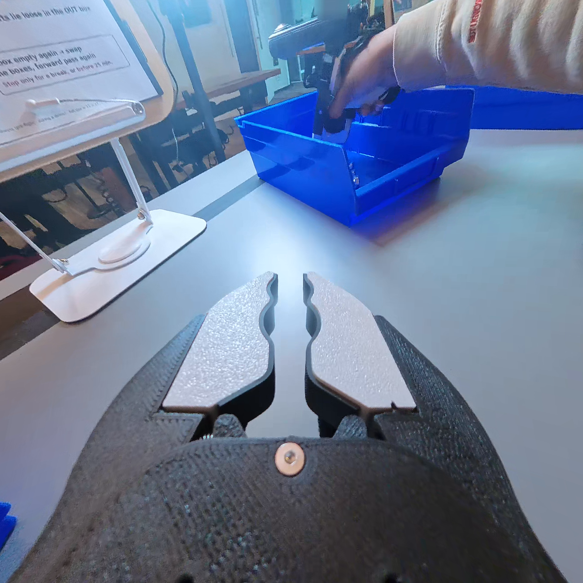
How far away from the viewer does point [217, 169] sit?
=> 0.567 m.
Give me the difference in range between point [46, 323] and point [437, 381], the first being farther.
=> 0.222 m.
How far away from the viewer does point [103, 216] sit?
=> 2.293 m.
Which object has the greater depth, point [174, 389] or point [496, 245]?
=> Point [496, 245].
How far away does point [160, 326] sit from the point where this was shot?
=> 0.261 m.
